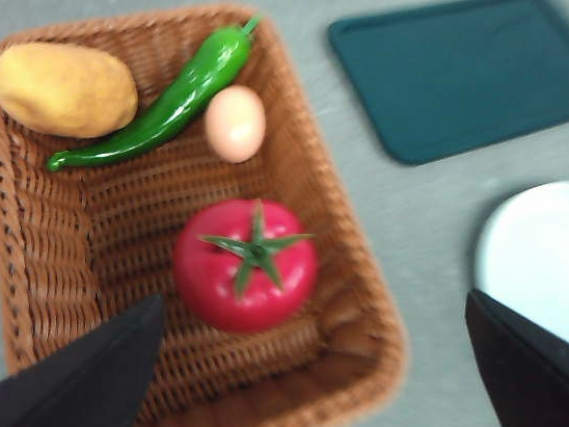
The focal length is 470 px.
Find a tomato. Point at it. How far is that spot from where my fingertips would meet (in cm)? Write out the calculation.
Where the fingertips would meet: at (320, 304), depth ≈ 12.3 cm
Tomato: at (243, 258), depth ≈ 25.7 cm
Ahead = object depth - fingertip depth = 25.7 - 12.3 = 13.4 cm
Right of the fingertips ≈ -4.1 cm
Down from the fingertips ≈ 0.7 cm
Straight-line distance = sqrt(ahead^2 + right^2 + down^2) = sqrt(13.4^2 + (-4.1)^2 + 0.7^2) = 14.0 cm
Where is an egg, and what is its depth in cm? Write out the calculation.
Pixel: (237, 113)
Edges: (235, 85), (235, 162)
Apparent span = 162 - 85 = 77 px
Physical span ≈ 5.5 cm
Depth = focal length * physical span / apparent span = 470 * 5.5 / 77 = 33.6 cm
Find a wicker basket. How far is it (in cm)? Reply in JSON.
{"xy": [86, 235], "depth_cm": 31.6}
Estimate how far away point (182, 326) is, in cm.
30.3
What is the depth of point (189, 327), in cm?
30.3
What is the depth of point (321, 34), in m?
0.441
